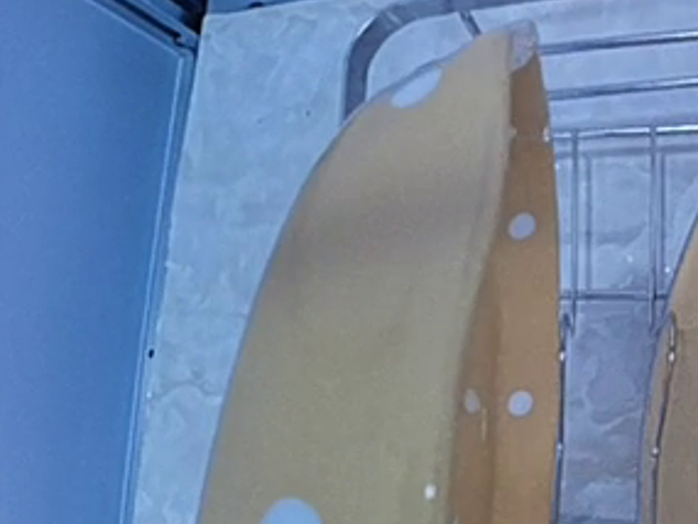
1. Does the surface at [182, 153] lie farther from the camera than the surface at [241, 172]? Answer yes or no.
yes
2. how far is it the surface at [625, 290] to the surface at [182, 153]
Use meters. Digits only.
0.273
3. How far away does the surface at [341, 505] sit from the point where this was shot (meters)? Digits only.
0.069
4. How far is the surface at [691, 197] from me, looking through this camera (meters)? Digits only.
0.325
5. What distance separates the surface at [341, 505] from the surface at [691, 197] (meters)? Digits only.
0.294
6. I want to know how far the surface at [241, 172] is from the surface at [106, 72]. Use meters. Digits only.
0.101
7. How far off is the surface at [106, 72] from whoever took this picture (meters)? Digits only.
0.453
